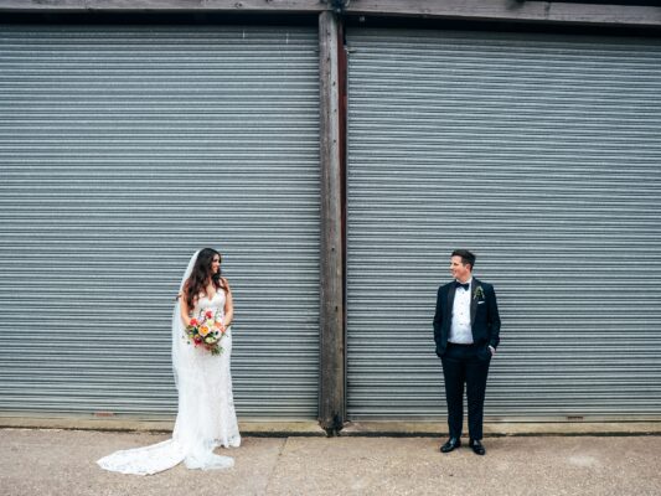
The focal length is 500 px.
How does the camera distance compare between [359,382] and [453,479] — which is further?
[359,382]

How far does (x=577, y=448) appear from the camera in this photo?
538cm

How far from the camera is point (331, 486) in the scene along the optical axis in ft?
14.6

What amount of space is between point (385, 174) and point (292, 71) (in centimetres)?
171

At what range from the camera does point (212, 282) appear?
5386mm

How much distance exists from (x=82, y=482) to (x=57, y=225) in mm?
3163

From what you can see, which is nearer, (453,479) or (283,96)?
(453,479)

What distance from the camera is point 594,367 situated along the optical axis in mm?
6242

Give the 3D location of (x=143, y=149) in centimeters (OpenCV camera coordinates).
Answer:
(-232, -122, 614)

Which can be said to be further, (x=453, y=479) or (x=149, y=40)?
(x=149, y=40)

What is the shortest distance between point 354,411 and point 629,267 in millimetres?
3864

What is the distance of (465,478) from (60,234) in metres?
5.36

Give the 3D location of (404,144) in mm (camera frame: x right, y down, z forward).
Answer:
(912, -1271, 6133)

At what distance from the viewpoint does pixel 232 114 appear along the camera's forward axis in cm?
614

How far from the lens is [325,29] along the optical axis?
5883 millimetres

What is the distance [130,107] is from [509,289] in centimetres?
521

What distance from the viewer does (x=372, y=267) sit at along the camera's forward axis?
240 inches

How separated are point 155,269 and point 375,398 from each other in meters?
3.12

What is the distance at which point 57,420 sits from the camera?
5997mm

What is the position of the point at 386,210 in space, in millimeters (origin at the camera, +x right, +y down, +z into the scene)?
(682, -463, 6114)

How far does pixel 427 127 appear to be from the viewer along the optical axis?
6157 millimetres
